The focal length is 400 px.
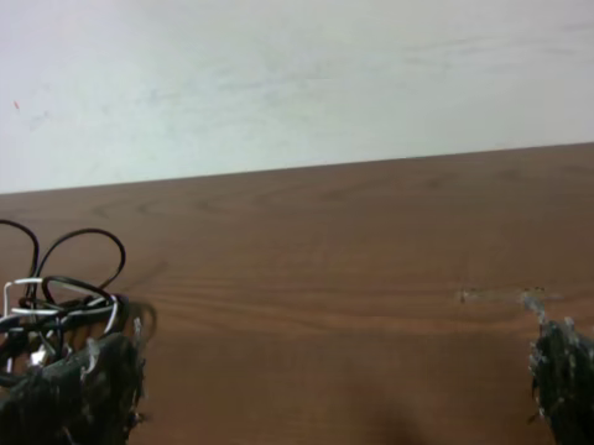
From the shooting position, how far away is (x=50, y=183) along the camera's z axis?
810mm

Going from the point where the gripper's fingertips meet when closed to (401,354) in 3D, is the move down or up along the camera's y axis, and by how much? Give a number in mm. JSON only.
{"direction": "down", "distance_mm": 64}

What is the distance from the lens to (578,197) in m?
0.418

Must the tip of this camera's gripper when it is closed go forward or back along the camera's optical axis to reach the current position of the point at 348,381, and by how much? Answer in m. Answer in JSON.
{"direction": "forward", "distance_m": 0.192}

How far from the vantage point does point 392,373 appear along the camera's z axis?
284 mm

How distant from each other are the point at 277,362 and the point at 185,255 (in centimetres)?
21.4

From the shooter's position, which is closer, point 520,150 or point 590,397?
point 590,397

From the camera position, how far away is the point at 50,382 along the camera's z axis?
0.069 metres

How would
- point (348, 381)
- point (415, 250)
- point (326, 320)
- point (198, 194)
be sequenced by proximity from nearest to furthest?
1. point (348, 381)
2. point (326, 320)
3. point (415, 250)
4. point (198, 194)

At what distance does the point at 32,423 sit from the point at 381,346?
0.895ft

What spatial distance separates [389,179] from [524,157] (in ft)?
0.604

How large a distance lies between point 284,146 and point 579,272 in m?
0.442

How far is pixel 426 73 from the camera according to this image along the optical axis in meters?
0.532

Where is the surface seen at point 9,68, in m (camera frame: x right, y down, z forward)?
(-0.479, -0.257, 0.695)

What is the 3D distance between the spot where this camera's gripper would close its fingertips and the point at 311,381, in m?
0.215

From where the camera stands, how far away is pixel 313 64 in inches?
22.25

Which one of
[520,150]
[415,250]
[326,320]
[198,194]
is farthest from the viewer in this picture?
[198,194]

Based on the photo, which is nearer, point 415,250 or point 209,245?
point 415,250

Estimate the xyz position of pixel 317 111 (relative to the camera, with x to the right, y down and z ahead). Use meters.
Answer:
(0.031, -0.165, 0.599)

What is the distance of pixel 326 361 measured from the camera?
12.05 inches

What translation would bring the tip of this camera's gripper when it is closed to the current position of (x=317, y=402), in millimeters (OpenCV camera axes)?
(8, 91, 184)

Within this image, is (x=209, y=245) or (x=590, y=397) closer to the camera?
(x=590, y=397)

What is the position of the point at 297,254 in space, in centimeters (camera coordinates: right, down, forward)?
(0.1, 3.4, 43.5)

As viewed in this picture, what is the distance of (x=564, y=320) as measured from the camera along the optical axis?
0.288 meters

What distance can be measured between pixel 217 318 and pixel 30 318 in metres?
0.183

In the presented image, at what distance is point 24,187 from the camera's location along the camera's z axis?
835 mm

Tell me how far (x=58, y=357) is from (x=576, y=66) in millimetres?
653
